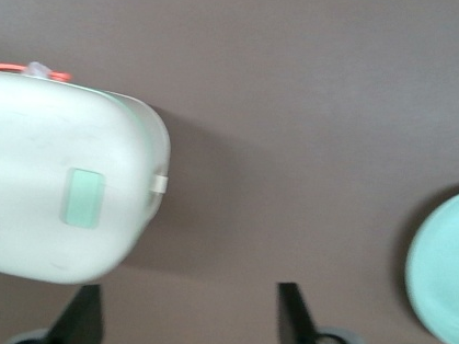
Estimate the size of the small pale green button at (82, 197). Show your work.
Actual size ≈ 4.4 cm
Endpoints: (77, 226), (88, 171)
Apparent size = √((88 − 77)² + (226 − 171)²) = 56 px
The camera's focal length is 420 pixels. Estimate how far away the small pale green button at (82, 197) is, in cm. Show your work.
Distance from the camera = focal length × actual size / apparent size = 420 × 4.4 / 56 = 33.0 cm
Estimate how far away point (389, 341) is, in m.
0.500
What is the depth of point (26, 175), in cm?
32.0
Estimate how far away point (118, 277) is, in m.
0.512
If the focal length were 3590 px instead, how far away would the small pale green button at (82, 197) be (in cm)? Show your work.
Distance from the camera = focal length × actual size / apparent size = 3590 × 4.4 / 56 = 282.1 cm
